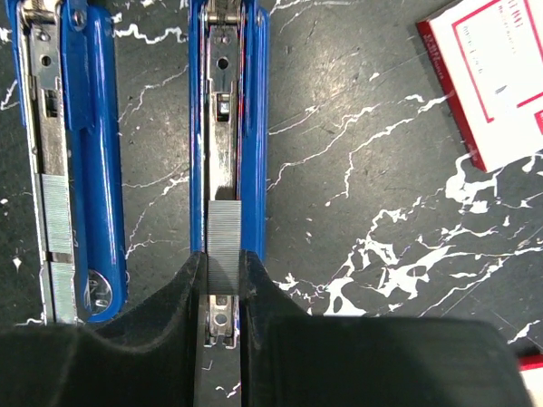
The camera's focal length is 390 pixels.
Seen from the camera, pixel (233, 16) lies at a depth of 0.134 m.
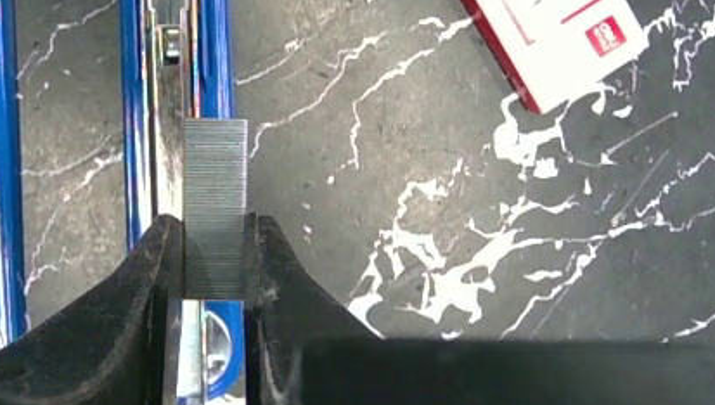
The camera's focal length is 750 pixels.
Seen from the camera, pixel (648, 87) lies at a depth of 0.252 m.
